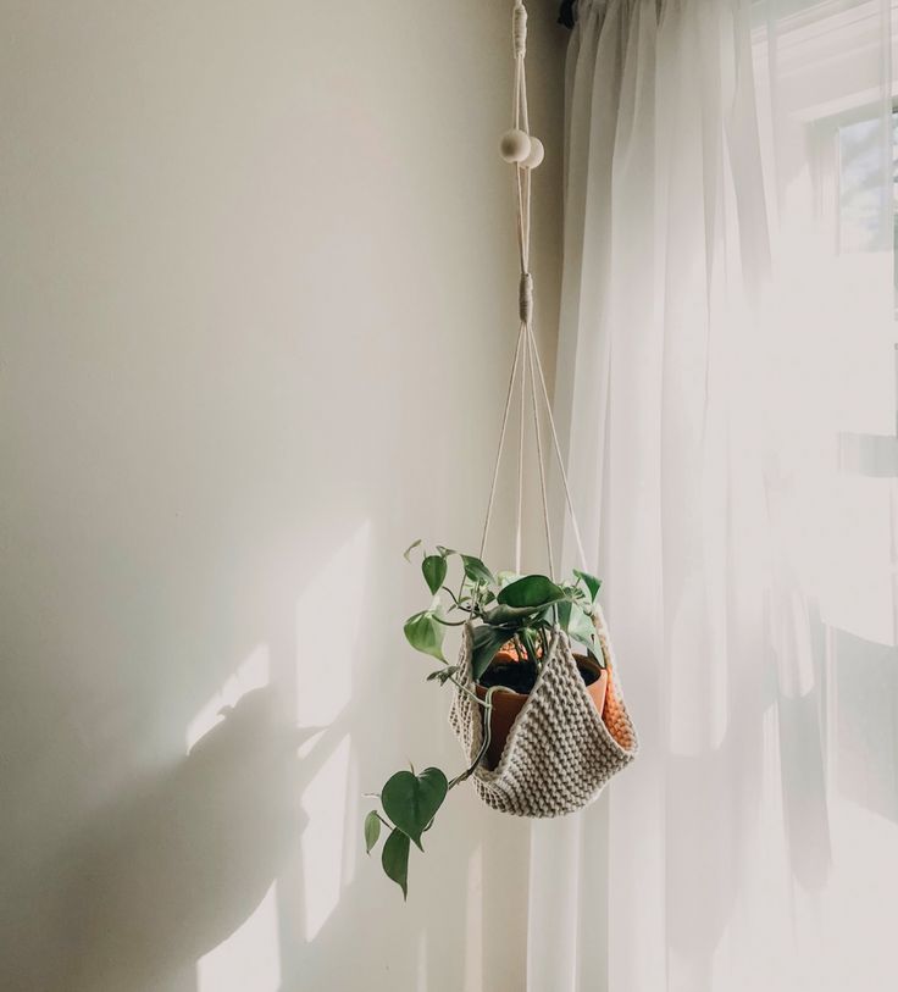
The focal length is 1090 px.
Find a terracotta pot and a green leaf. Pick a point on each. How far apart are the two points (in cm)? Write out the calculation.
Terracotta pot: at (517, 700), depth ≈ 91.8 cm
Green leaf: at (414, 799), depth ≈ 90.5 cm
Gap in the image plane ≈ 11.8 cm
Depth gap = 91.8 − 90.5 = 1.3 cm
Total distance = √(gap in the image plane² + depth gap²) = √(11.8² + 1.3²) = 11.9 cm
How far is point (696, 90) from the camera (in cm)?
113.6
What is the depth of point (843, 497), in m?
1.040
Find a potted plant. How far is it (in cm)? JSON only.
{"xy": [494, 672], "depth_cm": 99.5}
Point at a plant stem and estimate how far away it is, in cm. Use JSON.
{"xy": [486, 737], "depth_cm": 90.3}
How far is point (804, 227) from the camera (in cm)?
107.2
